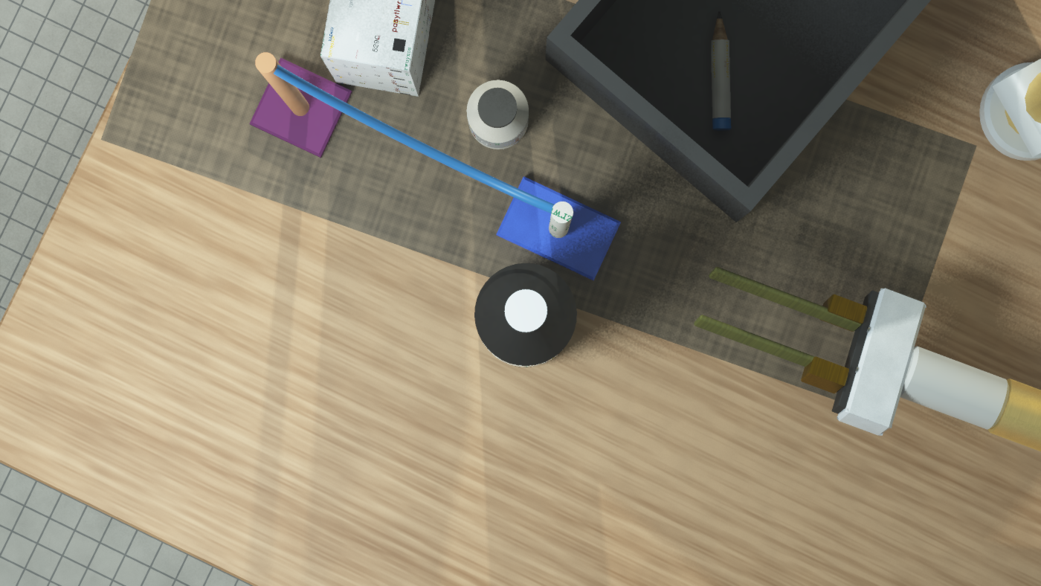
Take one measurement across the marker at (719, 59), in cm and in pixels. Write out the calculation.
Actual size ≈ 9.5 cm
Opposite edges: (719, 11), (721, 130)
Size in the image = √((721 - 719)² + (130 - 11)²) = 119 px
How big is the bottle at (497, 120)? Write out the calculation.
Actual size ≈ 5.5 cm
Opposite edges: (497, 80), (497, 149)
Size in the image = 149 - 80 = 69 px
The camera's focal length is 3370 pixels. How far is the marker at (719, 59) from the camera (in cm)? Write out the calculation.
Depth = focal length × actual size / size in the image = 3370 × 9.5 / 119 = 269.0 cm
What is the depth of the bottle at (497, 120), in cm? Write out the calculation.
Depth = focal length × actual size / size in the image = 3370 × 5.5 / 69 = 268.6 cm
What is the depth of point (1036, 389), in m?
2.600
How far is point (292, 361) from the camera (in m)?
2.682
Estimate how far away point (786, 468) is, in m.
2.679
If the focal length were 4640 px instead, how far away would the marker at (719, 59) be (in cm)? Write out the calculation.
Depth = focal length × actual size / size in the image = 4640 × 9.5 / 119 = 370.4 cm
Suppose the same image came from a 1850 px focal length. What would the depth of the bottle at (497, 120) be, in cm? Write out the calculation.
Depth = focal length × actual size / size in the image = 1850 × 5.5 / 69 = 147.5 cm
